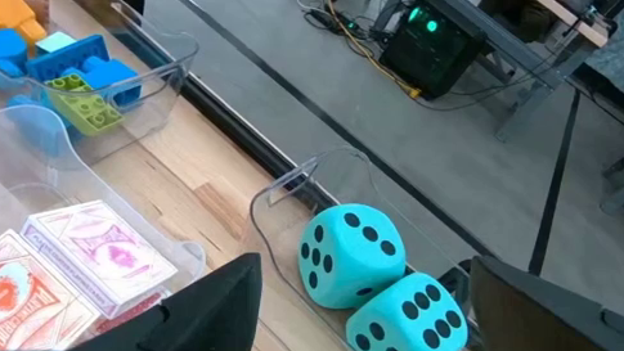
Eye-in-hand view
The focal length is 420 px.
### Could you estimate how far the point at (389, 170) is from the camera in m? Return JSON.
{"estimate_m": 2.15}

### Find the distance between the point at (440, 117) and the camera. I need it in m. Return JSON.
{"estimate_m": 2.78}

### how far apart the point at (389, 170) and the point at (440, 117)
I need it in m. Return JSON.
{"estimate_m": 0.85}

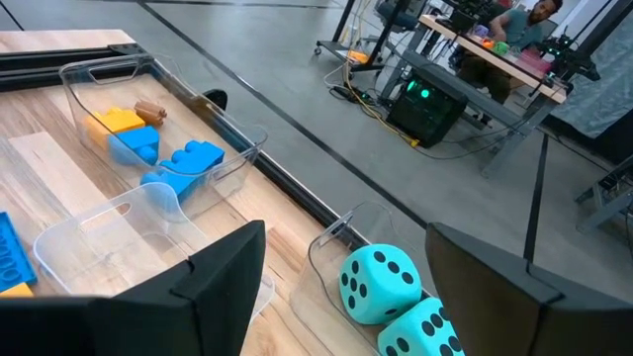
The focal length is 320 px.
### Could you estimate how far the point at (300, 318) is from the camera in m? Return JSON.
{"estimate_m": 0.41}

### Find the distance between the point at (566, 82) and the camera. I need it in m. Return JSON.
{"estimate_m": 2.56}

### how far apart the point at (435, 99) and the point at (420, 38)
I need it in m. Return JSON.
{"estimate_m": 0.58}

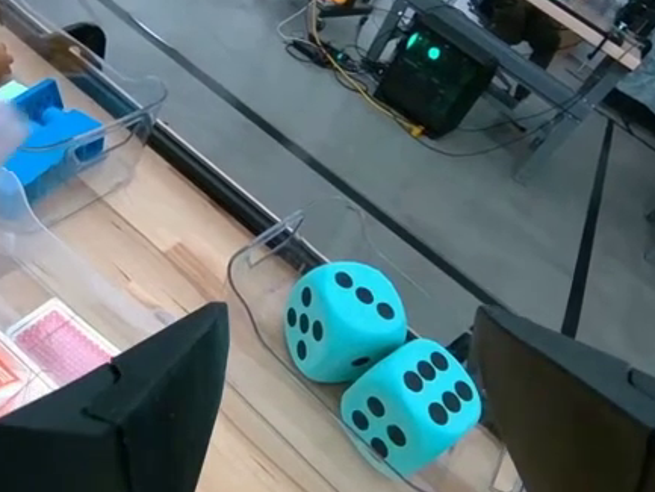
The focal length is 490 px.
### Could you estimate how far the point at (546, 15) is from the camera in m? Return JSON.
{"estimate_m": 2.70}

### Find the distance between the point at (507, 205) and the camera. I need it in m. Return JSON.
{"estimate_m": 2.76}

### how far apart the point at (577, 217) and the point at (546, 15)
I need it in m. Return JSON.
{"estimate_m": 1.18}

